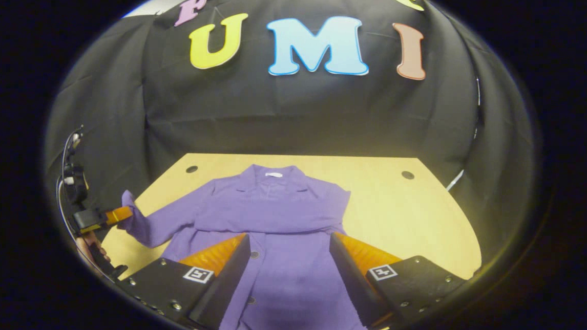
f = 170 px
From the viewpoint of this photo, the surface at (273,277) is 22.1 centimeters away.
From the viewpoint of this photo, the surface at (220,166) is 59.6 centimeters away.
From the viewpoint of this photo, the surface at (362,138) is 58.7 centimeters away.
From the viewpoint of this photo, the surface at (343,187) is 46.5 centimeters away.
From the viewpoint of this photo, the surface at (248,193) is 45.2 centimeters away.
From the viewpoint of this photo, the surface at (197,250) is 25.7 centimeters away.
